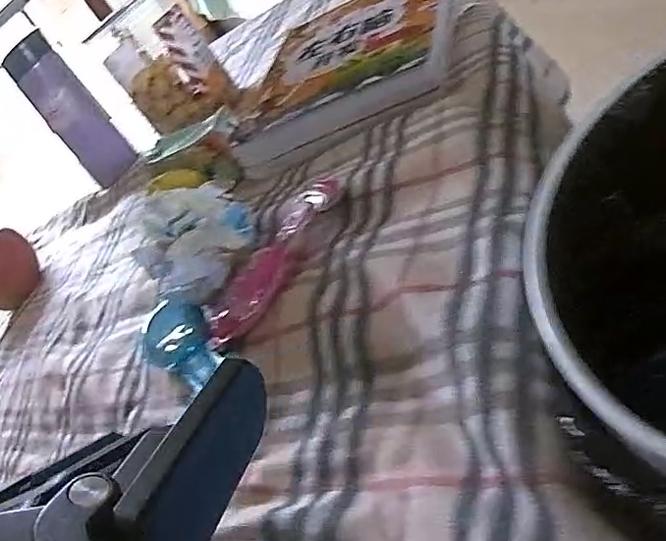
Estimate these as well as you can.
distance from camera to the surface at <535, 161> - 10.1 in
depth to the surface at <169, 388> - 12.6 in
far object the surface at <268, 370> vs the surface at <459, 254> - the surface at <268, 370>
